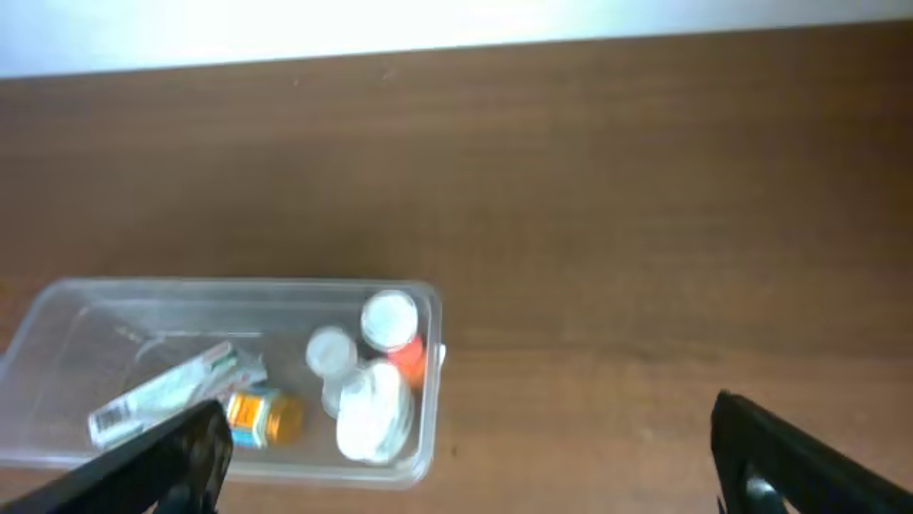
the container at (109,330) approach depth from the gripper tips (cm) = 26.4
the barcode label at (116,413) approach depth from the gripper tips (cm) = 19.7
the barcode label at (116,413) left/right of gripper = left
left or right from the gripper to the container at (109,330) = left
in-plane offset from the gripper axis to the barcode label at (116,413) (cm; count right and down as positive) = -26.0, 18.6
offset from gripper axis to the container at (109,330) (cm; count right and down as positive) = -30.3, 15.5
